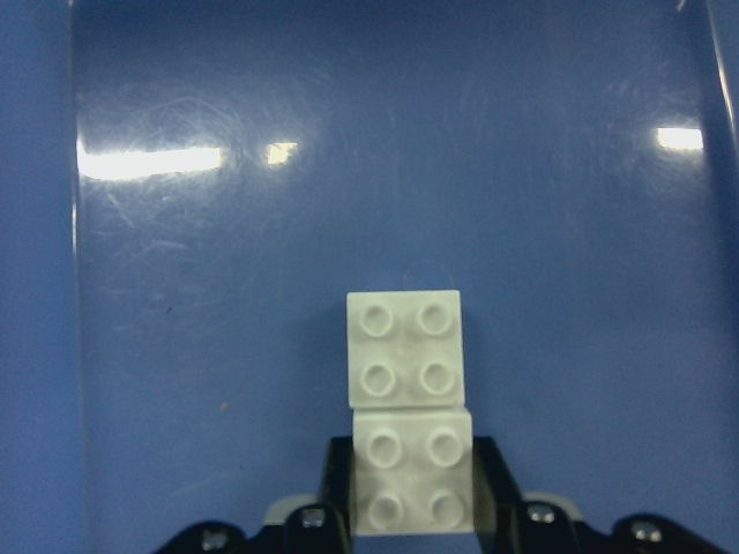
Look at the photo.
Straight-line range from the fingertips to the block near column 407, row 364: 36 millimeters.
